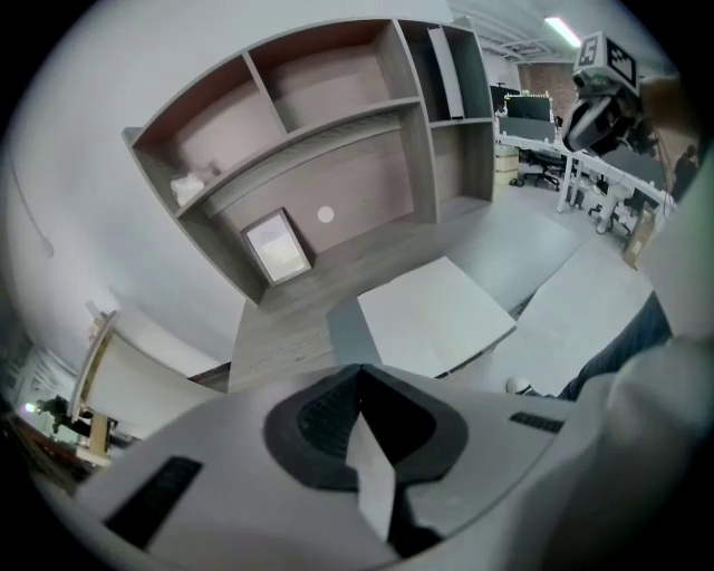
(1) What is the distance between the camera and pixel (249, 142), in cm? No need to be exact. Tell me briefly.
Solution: Roughly 30 centimetres.
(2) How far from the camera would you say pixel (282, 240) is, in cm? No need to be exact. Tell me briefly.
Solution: It's about 47 centimetres away.
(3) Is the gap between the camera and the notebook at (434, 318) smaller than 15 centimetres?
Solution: no
